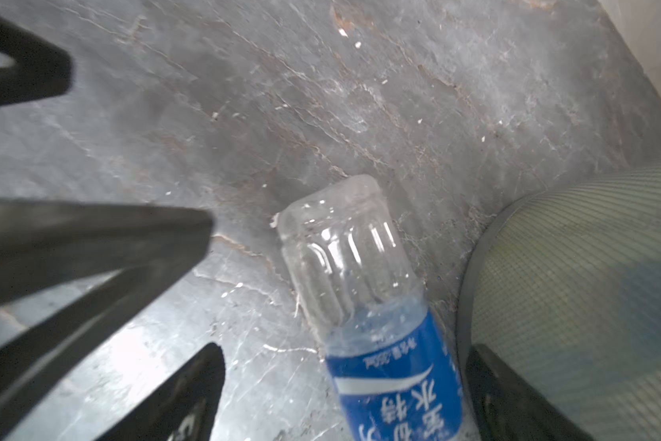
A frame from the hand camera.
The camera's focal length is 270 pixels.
In the frame, is the blue label right or left of the jaws?
right
Is the gripper's fingertip position short of the blue label after moving 2.1 centimetres forward?
nope
Where the blue-labelled bottle at pixel (370, 345) currently is, that's where the blue label at pixel (397, 385) should go; what's the move in the camera's left/right, up/down and forward/back directions?
left 1.1 centimetres, up 1.3 centimetres and forward 0.6 centimetres
